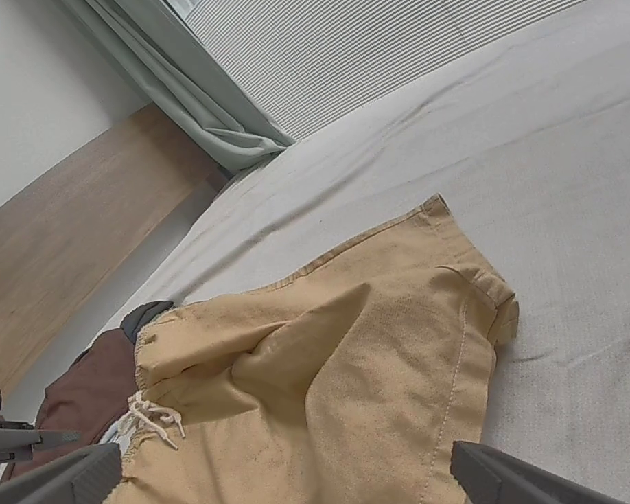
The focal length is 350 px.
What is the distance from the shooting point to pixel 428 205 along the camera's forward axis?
387 mm

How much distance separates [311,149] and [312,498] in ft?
3.15

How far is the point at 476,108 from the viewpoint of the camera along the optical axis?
545 mm

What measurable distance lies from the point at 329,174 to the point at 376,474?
0.64m

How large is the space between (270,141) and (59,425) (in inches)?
44.04

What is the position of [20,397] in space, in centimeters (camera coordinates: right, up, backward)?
(-81.5, -40.1, -74.7)

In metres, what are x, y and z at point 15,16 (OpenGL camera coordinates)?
(-1.157, 0.959, -0.963)

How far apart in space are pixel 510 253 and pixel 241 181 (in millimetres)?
1136

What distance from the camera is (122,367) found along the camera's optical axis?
20.71 inches

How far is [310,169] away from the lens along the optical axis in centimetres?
86.1

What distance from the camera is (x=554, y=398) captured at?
0.552 ft

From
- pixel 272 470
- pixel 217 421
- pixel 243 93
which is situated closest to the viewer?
pixel 272 470

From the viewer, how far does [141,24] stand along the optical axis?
42.58 inches

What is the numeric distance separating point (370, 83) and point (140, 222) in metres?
0.93

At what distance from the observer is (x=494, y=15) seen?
0.90 m

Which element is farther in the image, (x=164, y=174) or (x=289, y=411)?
(x=164, y=174)

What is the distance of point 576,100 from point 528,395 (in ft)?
1.30

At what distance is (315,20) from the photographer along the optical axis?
1065 mm

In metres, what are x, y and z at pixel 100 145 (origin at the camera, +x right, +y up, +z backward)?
(-0.760, 0.389, -1.114)

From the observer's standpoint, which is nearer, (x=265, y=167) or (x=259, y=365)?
(x=259, y=365)

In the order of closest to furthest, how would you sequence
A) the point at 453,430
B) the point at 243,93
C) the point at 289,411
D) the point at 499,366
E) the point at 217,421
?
the point at 453,430 < the point at 499,366 < the point at 289,411 < the point at 217,421 < the point at 243,93

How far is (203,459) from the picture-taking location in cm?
29.7

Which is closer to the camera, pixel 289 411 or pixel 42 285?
pixel 289 411
